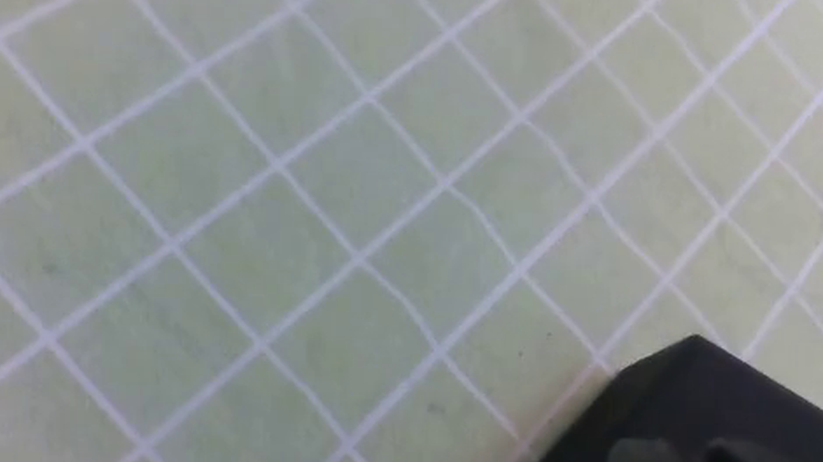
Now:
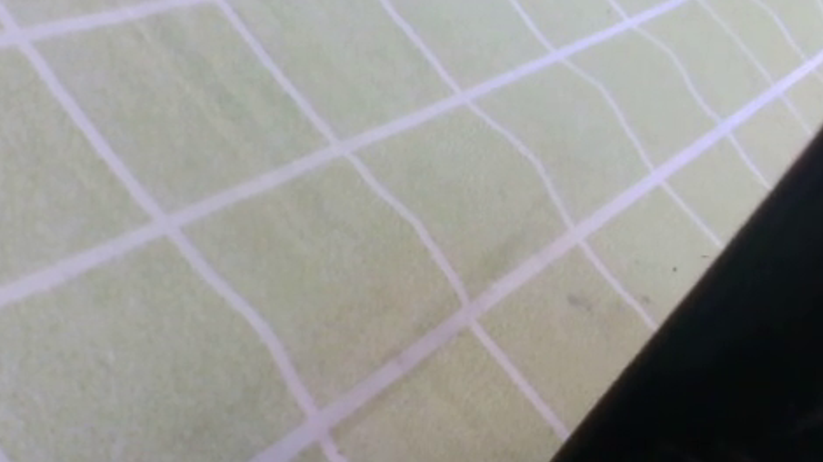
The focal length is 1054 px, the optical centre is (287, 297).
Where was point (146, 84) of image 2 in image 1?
[127, 344]
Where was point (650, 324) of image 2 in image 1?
[492, 408]
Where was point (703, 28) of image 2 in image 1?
[591, 89]
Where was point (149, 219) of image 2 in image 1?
[134, 447]
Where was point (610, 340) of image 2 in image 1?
[457, 432]
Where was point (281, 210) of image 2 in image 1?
[218, 411]
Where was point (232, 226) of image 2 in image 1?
[186, 434]
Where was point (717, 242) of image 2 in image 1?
[563, 316]
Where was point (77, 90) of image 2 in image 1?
[84, 366]
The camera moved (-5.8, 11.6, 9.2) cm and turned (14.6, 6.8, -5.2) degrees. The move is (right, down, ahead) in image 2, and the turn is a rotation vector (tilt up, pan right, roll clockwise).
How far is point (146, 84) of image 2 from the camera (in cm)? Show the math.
Match in image 1: (127, 344)
Lens distortion: small
Corrected for the turn = (127, 344) rotated by (-14.6, -6.8, 5.2) degrees = (-31, 605)
Disparity in y = 605 − 84 = 521 px
Pixels from centre = 605 − 297 = 308 px
Depth = (focal length × move down − pixels from centre × move ahead) / disparity = (1054 × 11.6 − 308 × 9.2) / 521 = (12226.4 − 2833.6) / 521 = 9392.8 / 521 = 18.0 cm
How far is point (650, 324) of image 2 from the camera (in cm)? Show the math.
Match in image 1: (492, 408)
Lens distortion: small
Corrected for the turn = (492, 408) rotated by (-14.6, -6.8, 5.2) degrees = (349, 703)
Disparity in y = 703 − 324 = 379 px
Pixels from centre = 703 − 297 = 406 px
Depth = (focal length × move down − pixels from centre × move ahead) / disparity = (1054 × 11.6 − 406 × 9.2) / 379 = (12226.4 − 3735.2) / 379 = 8491.2 / 379 = 22.4 cm
